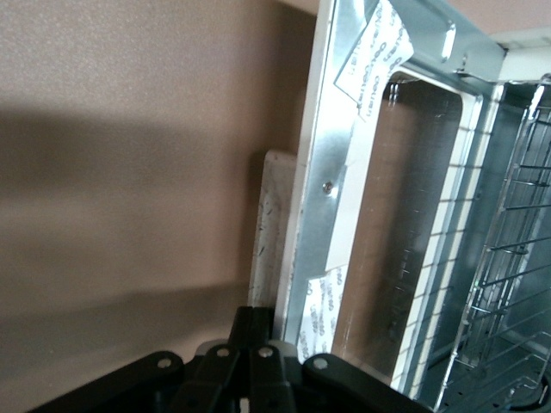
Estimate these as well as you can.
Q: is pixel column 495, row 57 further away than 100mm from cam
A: Yes
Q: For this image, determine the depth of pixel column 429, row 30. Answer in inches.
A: Estimated at 6.2in.
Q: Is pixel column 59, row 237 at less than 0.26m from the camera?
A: Yes
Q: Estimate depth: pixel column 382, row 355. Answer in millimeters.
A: Close to 264mm.
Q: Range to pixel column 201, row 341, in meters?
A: Close to 0.179m.
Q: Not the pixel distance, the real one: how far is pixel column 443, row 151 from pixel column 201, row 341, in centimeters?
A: It comes to 19.6cm.
